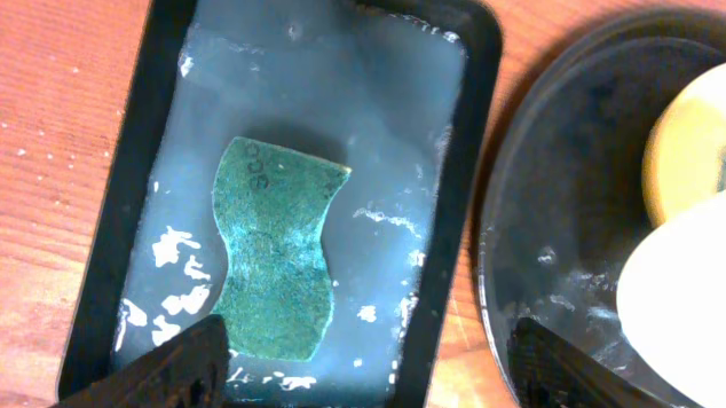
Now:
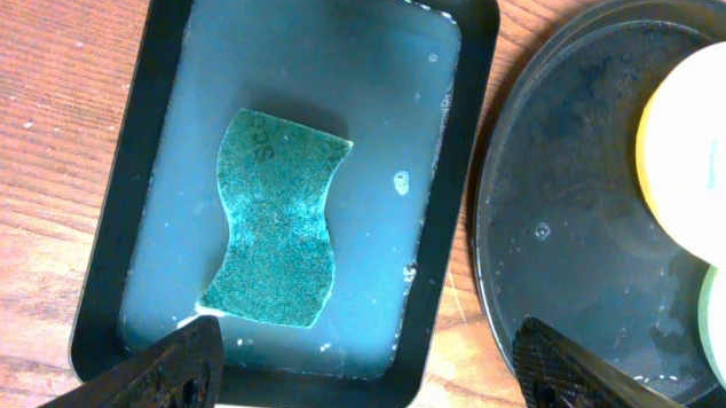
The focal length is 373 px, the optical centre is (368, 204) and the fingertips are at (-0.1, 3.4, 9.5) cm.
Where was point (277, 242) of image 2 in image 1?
[273, 273]
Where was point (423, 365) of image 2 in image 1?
[424, 394]
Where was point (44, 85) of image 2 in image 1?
[37, 112]
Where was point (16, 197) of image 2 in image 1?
[7, 226]
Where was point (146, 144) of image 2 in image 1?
[138, 174]
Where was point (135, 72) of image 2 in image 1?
[129, 98]
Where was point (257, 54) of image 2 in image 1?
[254, 80]
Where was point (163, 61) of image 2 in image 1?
[157, 85]
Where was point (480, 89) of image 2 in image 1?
[483, 114]
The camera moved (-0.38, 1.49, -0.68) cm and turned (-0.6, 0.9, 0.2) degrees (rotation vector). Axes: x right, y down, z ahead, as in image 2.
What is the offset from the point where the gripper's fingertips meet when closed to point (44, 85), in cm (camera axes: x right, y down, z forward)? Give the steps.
In image 1: (37, 112)
Lens distortion: small
Without the rotation = (37, 112) rotated by (0.6, -0.9, -0.2) degrees = (25, 108)
Shift in y = 108 - 85 = 23 px
Pixels from centre = 108 - 204 = -96 px
Depth = (focal length * move down - pixels from centre * move ahead) / shift = (373 * 1.49 - (-96) * (-0.68)) / 23 = (555.77 - 65.28) / 23 = 490.49 / 23 = 21.3 cm
Right of the camera: about -18.8 cm
Down from the camera: about -6.9 cm
Offset = (right, down, depth) - fingertips = (-18.8, -6.9, 21.3) - (-0.1, 3.4, 9.5) = (-18.7, -10.3, 11.8) cm
Would the fingertips close on that exact spot? no
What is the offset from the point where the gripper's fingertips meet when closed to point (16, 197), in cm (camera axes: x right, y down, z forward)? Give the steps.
In image 1: (7, 226)
Lens distortion: small
Without the rotation = (7, 226) rotated by (0.6, -0.9, -0.2) degrees = (-4, 224)
Shift in y = 224 - 197 = 27 px
Pixels from centre = 224 - 204 = 20 px
Depth = (focal length * move down - pixels from centre * move ahead) / shift = (373 * 1.49 - 20 * (-0.68)) / 27 = (555.77 - (-13.6)) / 27 = 569.37 / 27 = 21.1 cm
Right of the camera: about -20.2 cm
Down from the camera: about -0.4 cm
Offset = (right, down, depth) - fingertips = (-20.2, -0.4, 21.1) - (-0.1, 3.4, 9.5) = (-20.1, -3.8, 11.6) cm
Would the fingertips close on that exact spot? no
